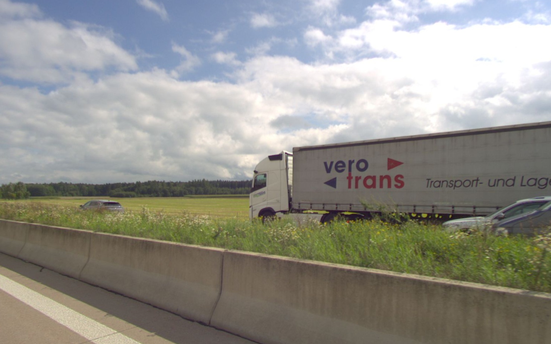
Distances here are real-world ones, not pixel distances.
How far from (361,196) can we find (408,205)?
10.1 metres

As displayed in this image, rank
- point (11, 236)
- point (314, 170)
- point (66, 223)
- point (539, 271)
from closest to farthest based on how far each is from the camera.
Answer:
point (539, 271) < point (66, 223) < point (11, 236) < point (314, 170)

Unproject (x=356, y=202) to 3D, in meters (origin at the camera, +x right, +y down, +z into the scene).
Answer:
(3.39, 1.24, 15.79)

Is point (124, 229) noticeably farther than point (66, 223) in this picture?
No

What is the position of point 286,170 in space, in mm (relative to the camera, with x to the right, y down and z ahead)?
(547, -79, 18129)

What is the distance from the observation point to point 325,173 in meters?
16.6

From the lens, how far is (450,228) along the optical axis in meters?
4.26

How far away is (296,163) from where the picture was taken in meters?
17.8

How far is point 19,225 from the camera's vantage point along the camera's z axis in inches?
347

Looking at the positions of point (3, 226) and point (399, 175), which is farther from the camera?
point (399, 175)

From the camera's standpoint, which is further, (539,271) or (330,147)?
(330,147)

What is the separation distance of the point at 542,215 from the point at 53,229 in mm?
8166

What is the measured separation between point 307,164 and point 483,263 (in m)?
14.1

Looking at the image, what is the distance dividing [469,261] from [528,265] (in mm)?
431

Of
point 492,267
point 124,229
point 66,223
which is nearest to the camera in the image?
point 492,267

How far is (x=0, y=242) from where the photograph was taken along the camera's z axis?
9.69 meters

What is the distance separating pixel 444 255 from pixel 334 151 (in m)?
13.3

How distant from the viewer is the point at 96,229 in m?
7.33

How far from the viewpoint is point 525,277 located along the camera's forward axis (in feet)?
8.81

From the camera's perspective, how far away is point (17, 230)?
8.96 meters

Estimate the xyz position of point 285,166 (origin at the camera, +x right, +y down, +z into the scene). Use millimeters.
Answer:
(469, -227, 18245)

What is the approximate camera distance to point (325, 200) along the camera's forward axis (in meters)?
16.5

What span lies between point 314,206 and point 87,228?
1131cm
